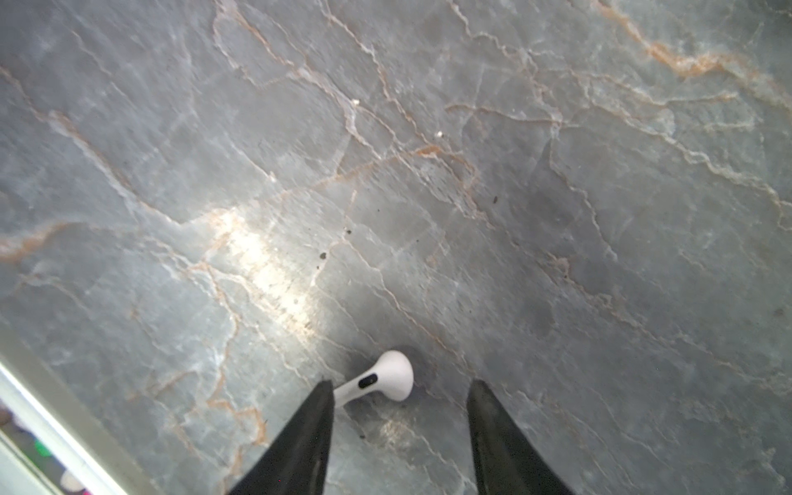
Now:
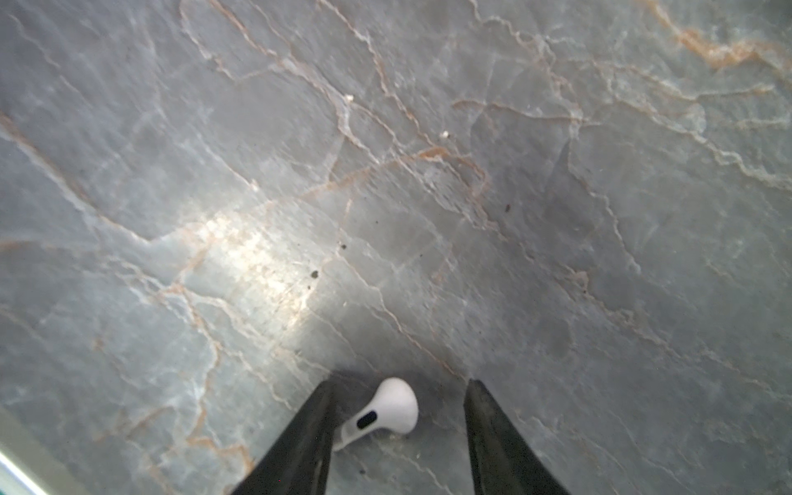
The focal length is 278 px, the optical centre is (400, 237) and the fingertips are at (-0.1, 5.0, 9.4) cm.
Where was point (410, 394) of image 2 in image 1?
[407, 365]
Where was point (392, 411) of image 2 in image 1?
[390, 379]
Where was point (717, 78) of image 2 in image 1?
[684, 86]
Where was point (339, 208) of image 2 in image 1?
[345, 197]
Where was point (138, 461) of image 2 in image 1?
[164, 419]
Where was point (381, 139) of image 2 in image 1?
[383, 137]
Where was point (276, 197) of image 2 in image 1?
[290, 187]
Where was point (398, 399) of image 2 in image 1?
[396, 369]
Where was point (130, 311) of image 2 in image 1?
[162, 285]
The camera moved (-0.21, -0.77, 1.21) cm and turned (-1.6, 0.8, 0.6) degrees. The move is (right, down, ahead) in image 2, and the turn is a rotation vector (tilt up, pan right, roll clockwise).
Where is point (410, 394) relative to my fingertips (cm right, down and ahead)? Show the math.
In image 1: (407, 365)
Lens distortion: small
Without the rotation = (407, 365) rotated by (1.6, -0.8, -0.6) degrees = (404, 356)
Parallax in y = 356 - 394 = -38 px
Pixels from centre = 356 - 237 = 119 px
Depth = (focal length · move down - pixels from centre · move ahead) / parallax = (278 · (-0.77) - 119 · 1.21) / (-38) = (-214.06 - 143.99) / (-38) = -358.05 / (-38) = 9.4 cm
Right of the camera ≈ 0.3 cm
Down from the camera ≈ 5.0 cm
Offset = (right, down, depth) - fingertips = (0.3, 5.0, 9.4) - (-0.1, 5.0, 9.4) = (0.4, 0.0, 0.0) cm
Between the fingers? yes
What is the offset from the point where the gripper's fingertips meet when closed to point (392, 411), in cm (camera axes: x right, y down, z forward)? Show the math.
In image 1: (390, 379)
Lens distortion: small
Without the rotation = (390, 379) rotated by (1.6, -0.8, -0.6) degrees = (388, 370)
Parallax in y = 370 - 411 = -41 px
Pixels from centre = 370 - 237 = 133 px
Depth = (focal length · move down - pixels from centre · move ahead) / parallax = (278 · (-0.77) - 133 · 1.21) / (-41) = (-214.06 - 160.93) / (-41) = -374.99 / (-41) = 9.1 cm
Right of the camera ≈ -0.3 cm
Down from the camera ≈ 5.4 cm
Offset = (right, down, depth) - fingertips = (-0.3, 5.4, 9.1) - (-0.1, 5.0, 9.4) = (-0.2, 0.4, -0.3) cm
Between the fingers? yes
